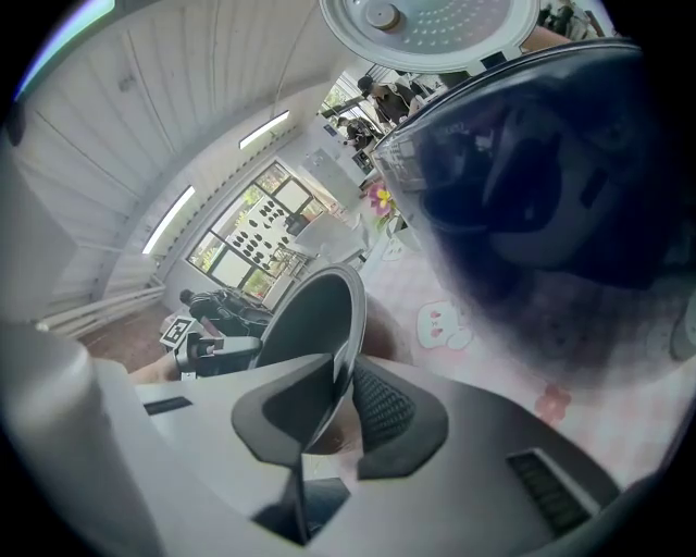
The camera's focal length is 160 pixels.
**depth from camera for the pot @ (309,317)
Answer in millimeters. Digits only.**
207

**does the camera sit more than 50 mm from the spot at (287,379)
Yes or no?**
yes

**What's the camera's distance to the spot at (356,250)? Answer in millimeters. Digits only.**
1503

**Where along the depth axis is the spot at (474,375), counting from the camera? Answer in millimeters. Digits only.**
136

